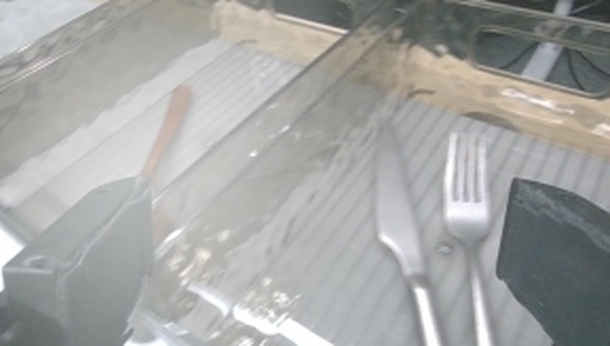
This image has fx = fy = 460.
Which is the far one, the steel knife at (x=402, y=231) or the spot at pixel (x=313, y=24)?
spot at pixel (x=313, y=24)
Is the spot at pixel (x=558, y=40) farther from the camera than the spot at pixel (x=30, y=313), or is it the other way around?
spot at pixel (x=558, y=40)
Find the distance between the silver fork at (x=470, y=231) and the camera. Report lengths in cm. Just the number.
25.7
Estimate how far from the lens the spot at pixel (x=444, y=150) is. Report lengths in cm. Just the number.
30.3
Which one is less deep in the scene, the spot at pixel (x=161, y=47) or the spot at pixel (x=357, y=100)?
spot at pixel (x=357, y=100)
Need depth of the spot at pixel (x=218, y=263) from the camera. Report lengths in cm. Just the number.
23.2
